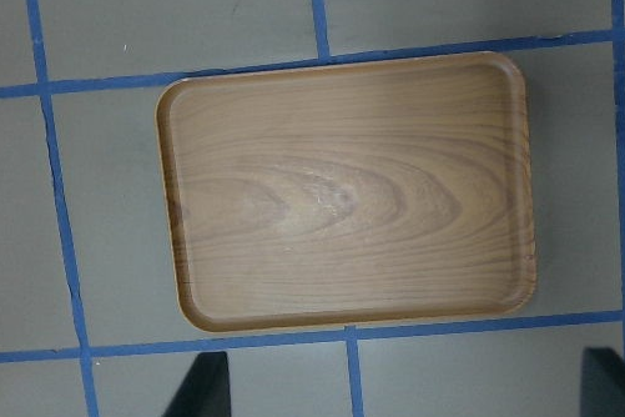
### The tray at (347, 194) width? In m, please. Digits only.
0.311

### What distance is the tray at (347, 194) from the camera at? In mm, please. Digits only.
498

